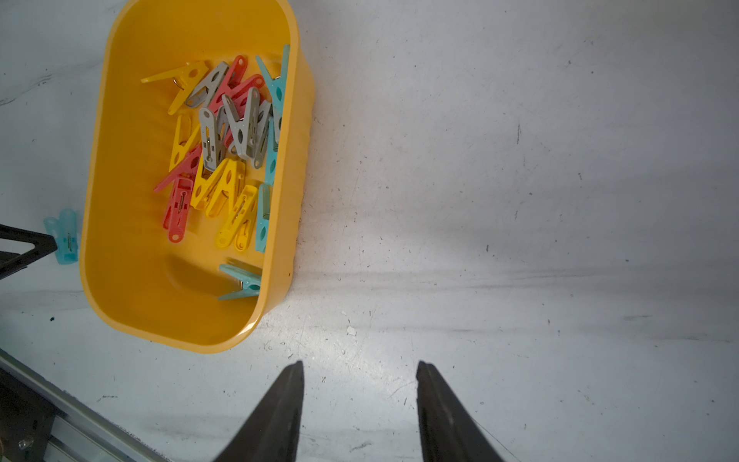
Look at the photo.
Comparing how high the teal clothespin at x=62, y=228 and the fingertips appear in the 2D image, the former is higher.
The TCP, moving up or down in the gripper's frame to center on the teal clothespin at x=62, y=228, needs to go 4cm down.
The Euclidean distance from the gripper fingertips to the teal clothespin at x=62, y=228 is 40cm.
